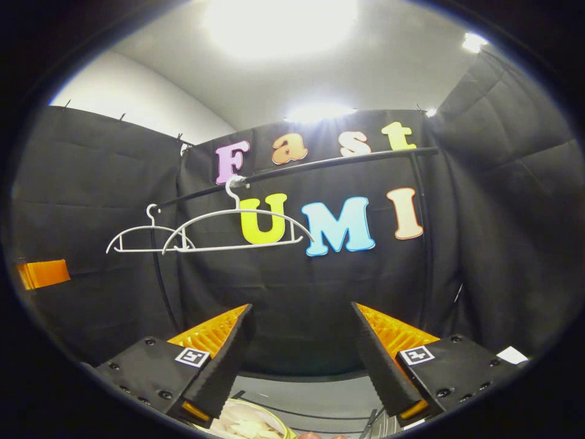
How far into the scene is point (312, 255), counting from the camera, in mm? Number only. 969
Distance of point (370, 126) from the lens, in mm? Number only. 999
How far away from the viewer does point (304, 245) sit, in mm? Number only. 986
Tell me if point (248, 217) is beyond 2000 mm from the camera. No.
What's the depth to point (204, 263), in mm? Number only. 1085
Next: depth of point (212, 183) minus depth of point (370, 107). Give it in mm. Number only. -938
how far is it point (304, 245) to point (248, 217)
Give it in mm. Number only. 366
